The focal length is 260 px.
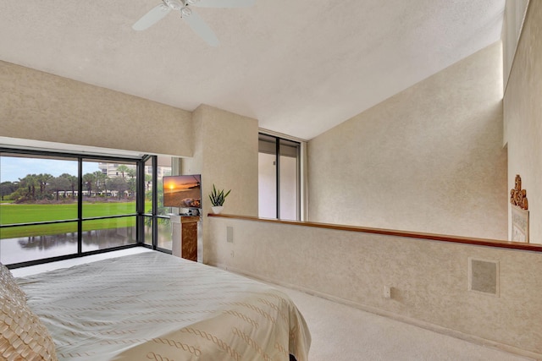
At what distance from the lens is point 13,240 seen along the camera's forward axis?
13.8 feet

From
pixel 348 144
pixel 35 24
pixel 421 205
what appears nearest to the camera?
pixel 35 24

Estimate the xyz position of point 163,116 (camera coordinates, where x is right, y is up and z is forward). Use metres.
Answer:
(-1.80, 1.07, 4.32)

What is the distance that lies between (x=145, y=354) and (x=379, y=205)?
5.50 m

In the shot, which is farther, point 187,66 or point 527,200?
point 187,66

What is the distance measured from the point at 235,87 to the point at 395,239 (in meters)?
3.13

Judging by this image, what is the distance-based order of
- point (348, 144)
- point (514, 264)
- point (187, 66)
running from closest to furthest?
point (514, 264)
point (187, 66)
point (348, 144)

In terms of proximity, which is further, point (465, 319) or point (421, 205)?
point (421, 205)

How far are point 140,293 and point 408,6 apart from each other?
407 centimetres

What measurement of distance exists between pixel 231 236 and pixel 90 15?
10.6 feet

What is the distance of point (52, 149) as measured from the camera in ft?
14.3

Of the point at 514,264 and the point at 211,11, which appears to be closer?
the point at 514,264

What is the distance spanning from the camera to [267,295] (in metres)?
1.63

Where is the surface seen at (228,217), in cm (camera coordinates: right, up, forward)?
(-70, -61, 425)

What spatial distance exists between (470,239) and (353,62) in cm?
294

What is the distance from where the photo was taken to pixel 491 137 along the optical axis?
14.8ft

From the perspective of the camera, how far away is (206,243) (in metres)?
4.48

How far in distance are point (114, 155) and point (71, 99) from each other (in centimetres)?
195

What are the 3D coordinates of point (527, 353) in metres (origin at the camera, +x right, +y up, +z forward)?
(1.99, -1.35, 2.01)

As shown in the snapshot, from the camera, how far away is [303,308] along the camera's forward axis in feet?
9.44

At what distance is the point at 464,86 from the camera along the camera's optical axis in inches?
187

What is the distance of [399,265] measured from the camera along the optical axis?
8.45 ft

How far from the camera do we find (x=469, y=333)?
88.4 inches
